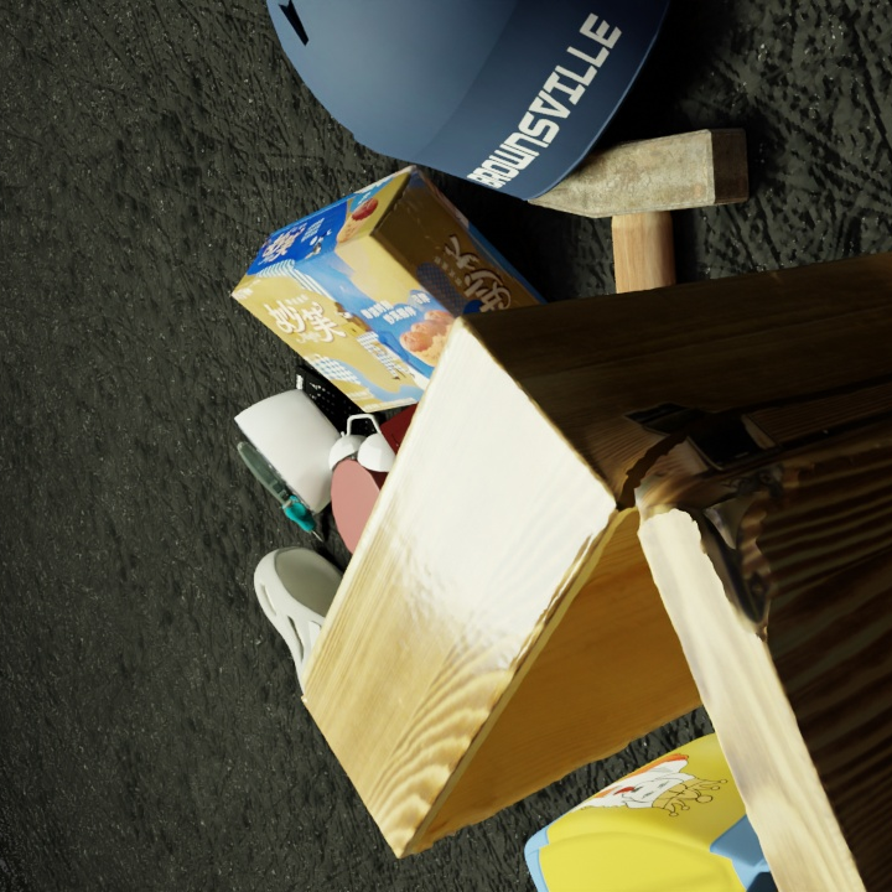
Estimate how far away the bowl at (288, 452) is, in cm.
103.8
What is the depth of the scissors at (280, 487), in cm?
108.3
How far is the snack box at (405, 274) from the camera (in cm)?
84.7
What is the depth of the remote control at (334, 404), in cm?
106.3
